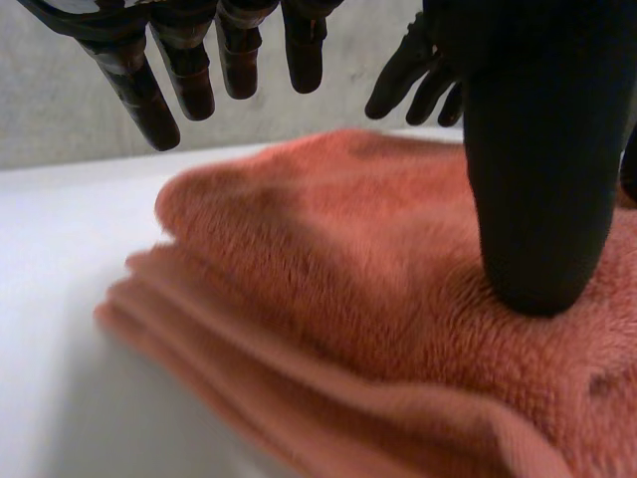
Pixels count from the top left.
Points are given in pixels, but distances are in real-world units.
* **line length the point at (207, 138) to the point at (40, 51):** 23 cm
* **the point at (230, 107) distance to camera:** 64 cm
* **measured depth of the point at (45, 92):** 50 cm
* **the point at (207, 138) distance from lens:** 63 cm
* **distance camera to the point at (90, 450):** 18 cm
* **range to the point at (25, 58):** 48 cm
